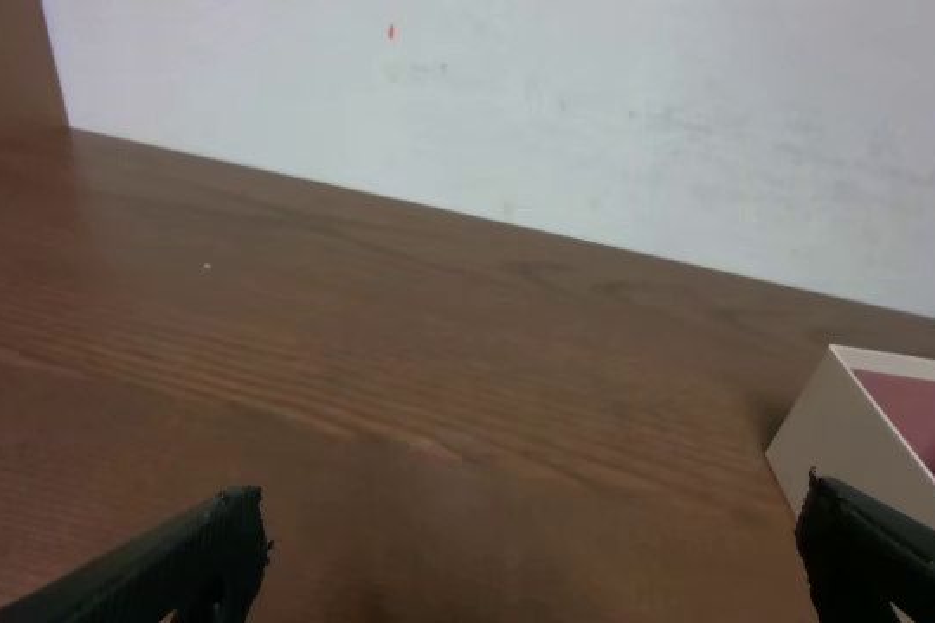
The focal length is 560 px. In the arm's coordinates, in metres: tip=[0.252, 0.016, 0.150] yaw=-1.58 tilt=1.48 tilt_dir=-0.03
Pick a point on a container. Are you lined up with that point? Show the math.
Container: pixel (838, 454)
Spot straight below the gripper: below the picture
Error right in the picture ≈ 0.193 m
Error up in the picture ≈ 0.149 m
Picture right, in the arm's axes = (cos(yaw), sin(yaw)) = (cos(-1.58), sin(-1.58)) = (-0.009, -1.000)
Picture up, in the arm's axes = (-sin(yaw), cos(yaw)) = (1.000, -0.009)
Move = error right × picture right + error up × picture up = 0.193 × (-0.009, -1.000) + 0.149 × (1.000, -0.009) = (0.147, -0.194) m
Goal = tip + move = (0.252, 0.016) + (0.147, -0.194) = (0.399, -0.178) m
Distance to move = √(0.147² + (-0.194)²) = 0.243 m
Lined up (within 0.02 m)? 0.243 ≥ 0.02, so no
